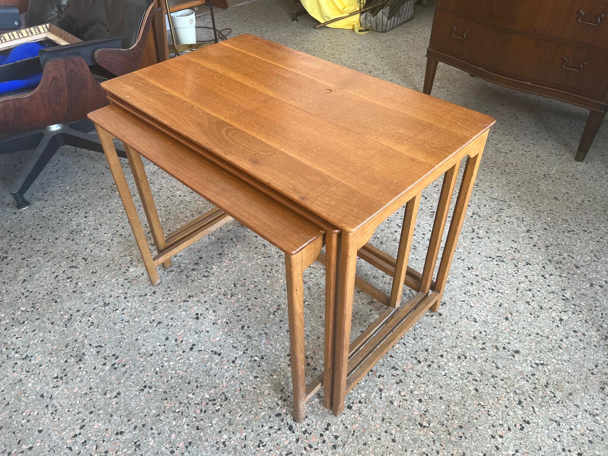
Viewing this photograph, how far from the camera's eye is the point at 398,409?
1.16 metres

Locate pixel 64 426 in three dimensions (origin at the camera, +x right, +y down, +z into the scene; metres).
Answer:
(-0.61, 0.50, 1.14)

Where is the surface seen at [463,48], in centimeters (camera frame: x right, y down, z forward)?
(79, -89, 221)

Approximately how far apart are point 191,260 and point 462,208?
940 mm

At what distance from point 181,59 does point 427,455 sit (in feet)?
4.07

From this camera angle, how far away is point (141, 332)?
1.36m

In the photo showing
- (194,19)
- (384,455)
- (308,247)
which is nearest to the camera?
(308,247)

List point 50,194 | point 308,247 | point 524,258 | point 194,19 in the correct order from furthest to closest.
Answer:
point 194,19 → point 50,194 → point 524,258 → point 308,247

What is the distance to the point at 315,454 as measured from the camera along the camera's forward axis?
107 cm

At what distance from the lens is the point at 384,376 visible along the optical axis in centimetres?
123

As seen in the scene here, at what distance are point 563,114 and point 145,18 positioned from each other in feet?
6.82

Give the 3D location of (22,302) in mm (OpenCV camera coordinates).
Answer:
(-918, 242, 1460)

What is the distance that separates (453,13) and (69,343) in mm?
2146

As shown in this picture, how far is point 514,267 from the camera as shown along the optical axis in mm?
1534

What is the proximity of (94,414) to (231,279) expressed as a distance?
1.83ft

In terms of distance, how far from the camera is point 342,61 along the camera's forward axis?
2924mm

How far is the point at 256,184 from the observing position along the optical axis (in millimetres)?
874

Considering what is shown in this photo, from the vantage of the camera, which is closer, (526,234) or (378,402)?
(378,402)

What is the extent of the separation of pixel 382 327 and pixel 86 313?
3.04 feet

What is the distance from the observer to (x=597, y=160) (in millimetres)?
2021

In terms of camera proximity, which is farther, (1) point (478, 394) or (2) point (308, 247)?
(1) point (478, 394)

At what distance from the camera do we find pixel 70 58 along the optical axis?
161 cm

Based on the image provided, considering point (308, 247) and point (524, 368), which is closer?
point (308, 247)
